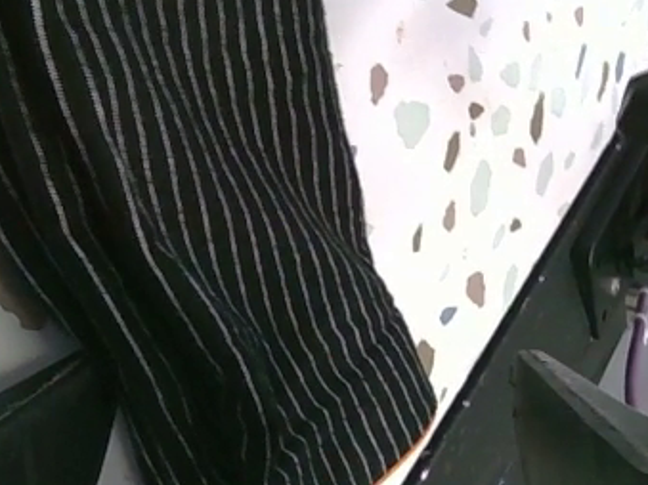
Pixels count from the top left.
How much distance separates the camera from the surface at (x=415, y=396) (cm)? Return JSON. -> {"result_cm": 18.4}
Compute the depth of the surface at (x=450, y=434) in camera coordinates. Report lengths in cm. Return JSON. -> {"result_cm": 29.0}
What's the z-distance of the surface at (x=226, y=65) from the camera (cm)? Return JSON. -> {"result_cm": 15.0}
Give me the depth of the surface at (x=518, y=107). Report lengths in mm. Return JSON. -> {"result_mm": 283}
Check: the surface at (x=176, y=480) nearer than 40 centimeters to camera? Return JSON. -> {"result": true}
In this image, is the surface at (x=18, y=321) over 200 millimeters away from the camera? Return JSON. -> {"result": false}
